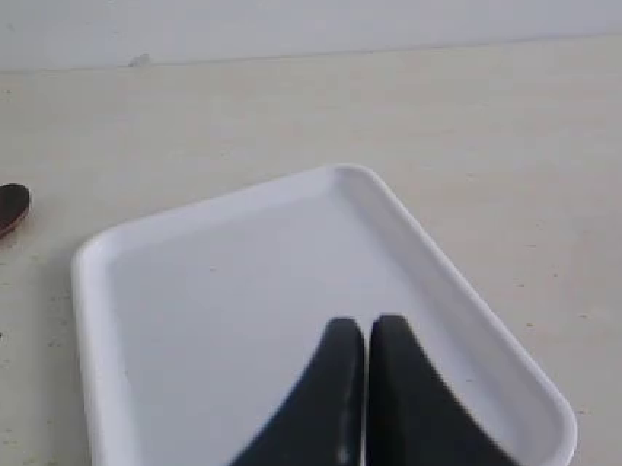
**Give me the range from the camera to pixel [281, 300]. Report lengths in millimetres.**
412 mm.

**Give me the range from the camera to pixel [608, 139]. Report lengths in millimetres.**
511 mm.

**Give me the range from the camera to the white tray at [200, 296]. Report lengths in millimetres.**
423 mm.

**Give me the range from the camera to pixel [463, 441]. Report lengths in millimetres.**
81 mm.

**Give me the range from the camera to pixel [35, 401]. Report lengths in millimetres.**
377 mm.

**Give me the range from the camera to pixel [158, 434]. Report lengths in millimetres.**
349 mm.

